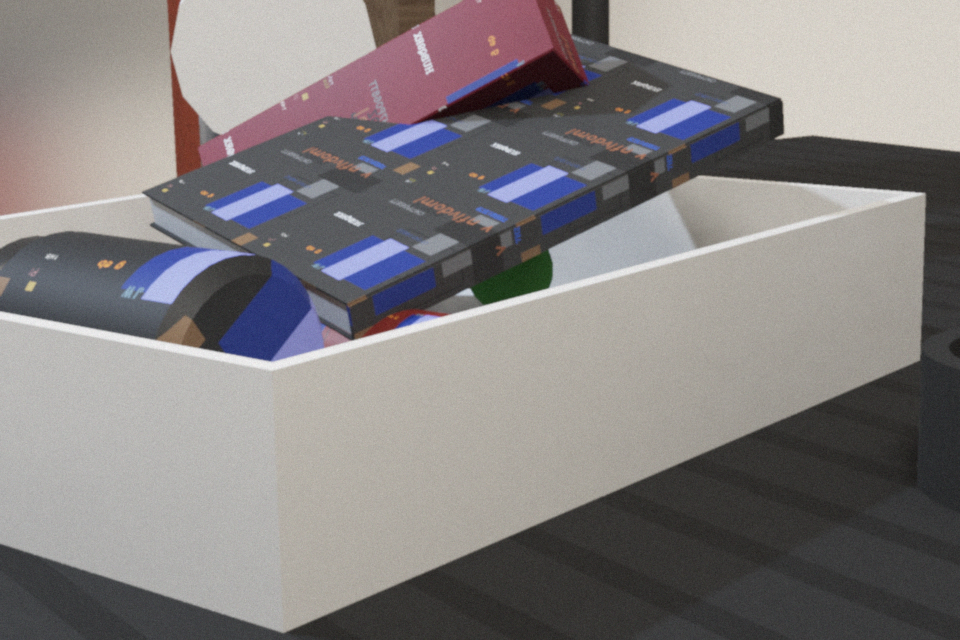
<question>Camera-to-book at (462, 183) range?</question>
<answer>712mm from the camera.</answer>
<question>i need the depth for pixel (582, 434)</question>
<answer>602mm, roughly.</answer>
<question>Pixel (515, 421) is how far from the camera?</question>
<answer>Roughly 572mm.</answer>
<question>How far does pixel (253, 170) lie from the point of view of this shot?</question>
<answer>Roughly 749mm.</answer>
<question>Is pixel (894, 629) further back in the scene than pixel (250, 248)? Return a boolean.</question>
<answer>false</answer>
